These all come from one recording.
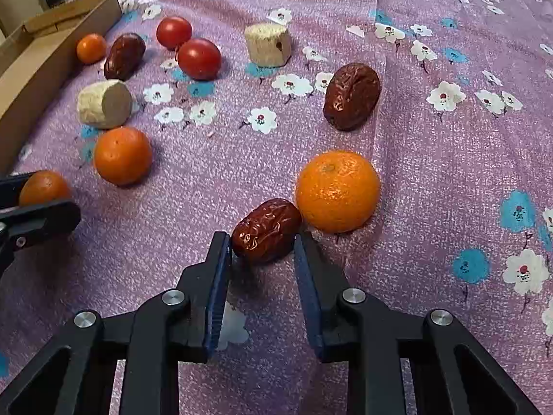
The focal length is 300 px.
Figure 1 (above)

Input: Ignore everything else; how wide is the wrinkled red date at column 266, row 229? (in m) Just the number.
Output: 0.032
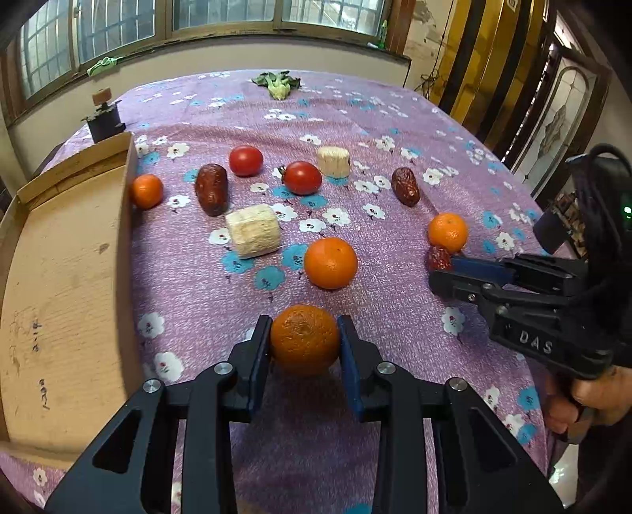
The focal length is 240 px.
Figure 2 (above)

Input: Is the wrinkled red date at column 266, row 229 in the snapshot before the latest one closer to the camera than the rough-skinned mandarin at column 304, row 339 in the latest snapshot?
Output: nope
